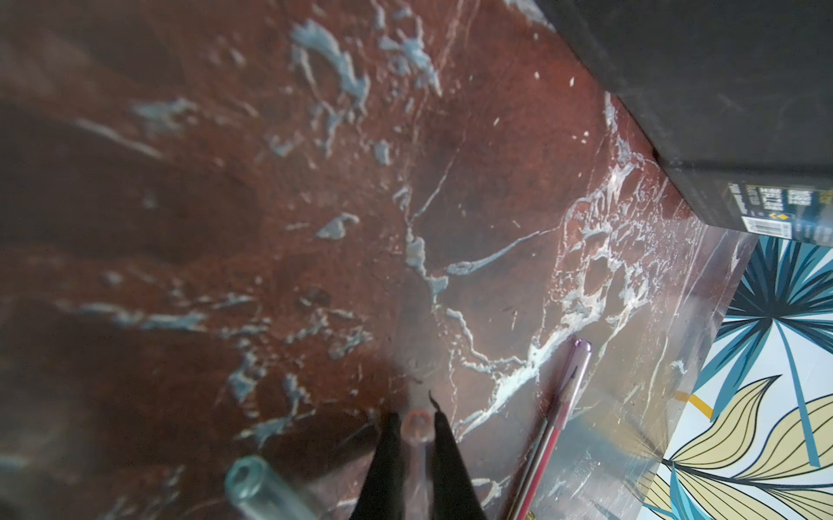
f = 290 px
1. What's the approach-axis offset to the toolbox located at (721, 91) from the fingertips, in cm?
~3.5 cm
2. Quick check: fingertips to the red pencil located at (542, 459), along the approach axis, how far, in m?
~0.036 m
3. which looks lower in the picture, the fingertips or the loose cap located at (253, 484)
the loose cap located at (253, 484)
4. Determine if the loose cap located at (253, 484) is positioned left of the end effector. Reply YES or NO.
YES
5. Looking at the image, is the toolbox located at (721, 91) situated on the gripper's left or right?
right
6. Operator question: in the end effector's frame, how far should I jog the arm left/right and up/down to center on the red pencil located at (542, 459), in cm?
7.1 cm to the right and 8.0 cm down
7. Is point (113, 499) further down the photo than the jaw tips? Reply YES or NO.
YES
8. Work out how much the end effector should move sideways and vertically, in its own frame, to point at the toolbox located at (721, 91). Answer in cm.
9.0 cm to the right and 9.1 cm up
